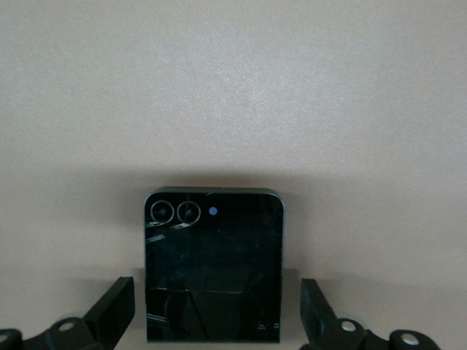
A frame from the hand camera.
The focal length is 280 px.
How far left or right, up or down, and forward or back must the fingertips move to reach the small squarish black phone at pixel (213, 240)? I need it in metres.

0.000 left, then 0.034 up, then 0.024 back

